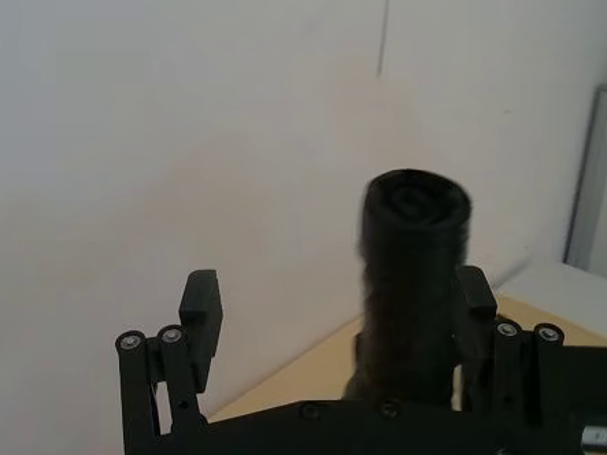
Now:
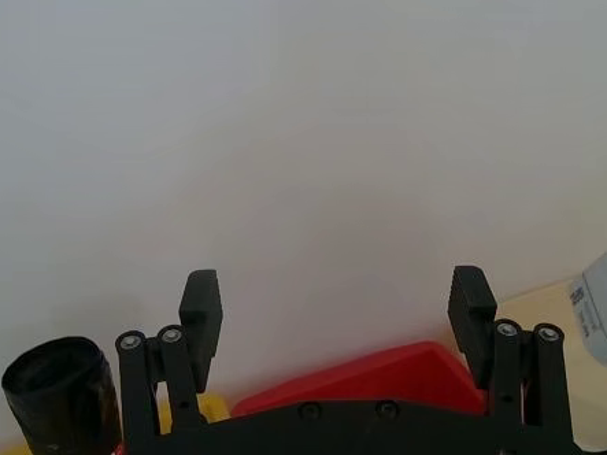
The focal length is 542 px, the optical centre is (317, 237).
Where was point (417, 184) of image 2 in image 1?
[73, 306]
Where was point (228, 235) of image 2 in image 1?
out of view
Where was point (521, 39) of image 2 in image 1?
[166, 120]
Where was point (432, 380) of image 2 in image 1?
out of view
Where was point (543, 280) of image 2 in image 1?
[276, 357]
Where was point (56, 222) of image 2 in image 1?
out of view
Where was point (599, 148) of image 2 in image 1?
[300, 214]
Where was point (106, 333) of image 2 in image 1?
out of view
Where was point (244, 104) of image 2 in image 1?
out of view
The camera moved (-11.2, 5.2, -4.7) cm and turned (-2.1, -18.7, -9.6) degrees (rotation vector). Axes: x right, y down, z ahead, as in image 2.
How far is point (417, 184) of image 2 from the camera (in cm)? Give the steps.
In image 1: (73, 306)
Lens distortion: small
With the camera's turn undone = (73, 306) rotated by (2.1, 18.7, 9.6) degrees = (259, 257)
Shift in x = 259 - 417 = -158 px
Pixels from centre = 259 - 317 = -58 px
Depth = (focal length × move right - pixels from centre × move ahead) / shift = (542 × (-11.2) - (-58) × (-4.7)) / (-158) = (-6070.4 - 272.6) / (-158) = -6343 / (-158) = 40.1 cm
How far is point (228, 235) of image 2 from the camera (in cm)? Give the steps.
In image 1: out of view, so can't triangulate
Depth by eye ≈ 34.7 cm
